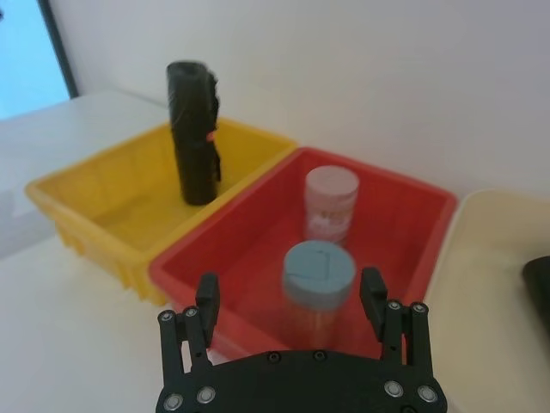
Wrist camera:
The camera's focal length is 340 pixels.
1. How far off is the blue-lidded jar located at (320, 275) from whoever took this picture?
The depth is 230 millimeters.
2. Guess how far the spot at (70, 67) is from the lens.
823 millimeters or so.
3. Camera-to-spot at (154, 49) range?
Roughly 612 millimeters.
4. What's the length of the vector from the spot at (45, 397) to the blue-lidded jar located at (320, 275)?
Around 218 millimeters.
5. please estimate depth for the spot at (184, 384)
104 millimeters.
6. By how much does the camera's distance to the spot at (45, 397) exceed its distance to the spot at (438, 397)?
147 millimeters behind.
